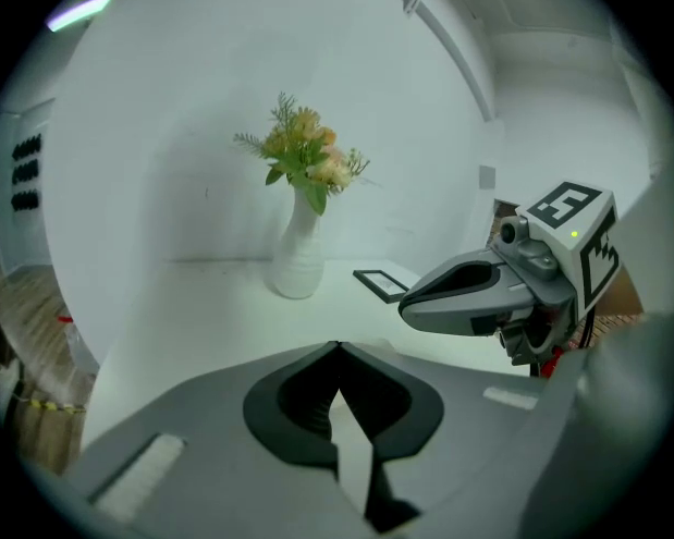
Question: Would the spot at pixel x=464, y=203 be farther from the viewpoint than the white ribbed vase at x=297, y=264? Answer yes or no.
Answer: yes

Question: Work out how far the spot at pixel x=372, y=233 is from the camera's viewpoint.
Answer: Maybe 62.3 centimeters.

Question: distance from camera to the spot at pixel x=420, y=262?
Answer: Looks like 93.9 centimeters.

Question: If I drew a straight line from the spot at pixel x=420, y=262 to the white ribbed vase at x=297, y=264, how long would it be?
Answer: roughly 88.6 centimeters

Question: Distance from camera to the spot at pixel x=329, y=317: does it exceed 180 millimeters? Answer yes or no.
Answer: yes

